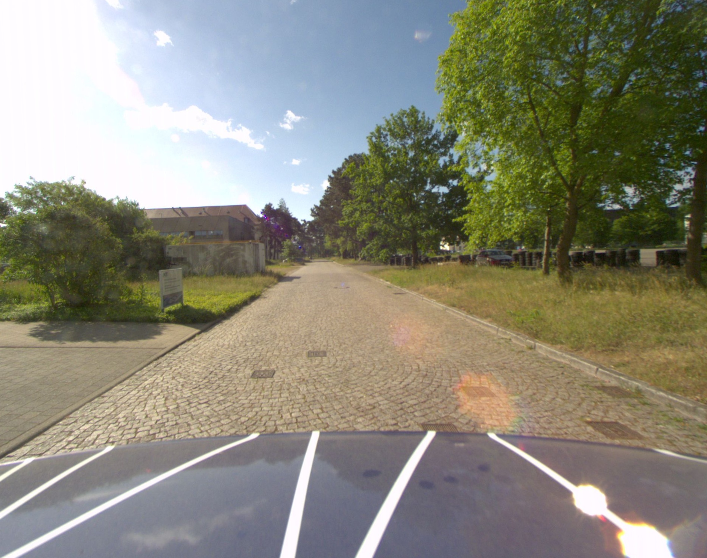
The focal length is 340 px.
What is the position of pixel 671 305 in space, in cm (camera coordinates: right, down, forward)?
(603, 48, 738)

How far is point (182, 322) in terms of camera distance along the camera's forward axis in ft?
26.1

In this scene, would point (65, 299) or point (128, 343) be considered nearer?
point (128, 343)

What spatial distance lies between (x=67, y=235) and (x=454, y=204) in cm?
2120

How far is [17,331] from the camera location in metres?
7.03

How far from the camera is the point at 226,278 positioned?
67.2 feet

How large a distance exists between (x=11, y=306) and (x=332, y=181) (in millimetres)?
43774

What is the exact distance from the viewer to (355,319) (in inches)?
358

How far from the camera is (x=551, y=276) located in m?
14.4

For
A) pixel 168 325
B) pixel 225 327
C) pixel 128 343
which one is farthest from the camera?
pixel 225 327

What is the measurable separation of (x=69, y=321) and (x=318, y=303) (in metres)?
7.44

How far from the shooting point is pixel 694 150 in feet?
22.5

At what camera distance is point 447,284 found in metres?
12.5

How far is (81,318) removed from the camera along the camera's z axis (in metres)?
8.14

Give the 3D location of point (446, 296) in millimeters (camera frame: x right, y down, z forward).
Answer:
(2898, 524, 11515)

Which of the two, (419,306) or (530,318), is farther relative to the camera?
(419,306)

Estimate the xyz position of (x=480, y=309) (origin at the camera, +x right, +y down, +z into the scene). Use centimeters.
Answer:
(314, 73, 918)

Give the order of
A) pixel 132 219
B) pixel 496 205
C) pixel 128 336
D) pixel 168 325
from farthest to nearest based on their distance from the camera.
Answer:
pixel 132 219 → pixel 496 205 → pixel 168 325 → pixel 128 336

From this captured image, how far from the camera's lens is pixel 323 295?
47.6ft

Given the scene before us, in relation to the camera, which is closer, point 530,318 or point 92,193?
point 530,318

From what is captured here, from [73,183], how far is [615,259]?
36.0 m

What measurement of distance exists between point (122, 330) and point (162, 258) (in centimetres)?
1651

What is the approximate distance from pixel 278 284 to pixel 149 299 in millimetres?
9150
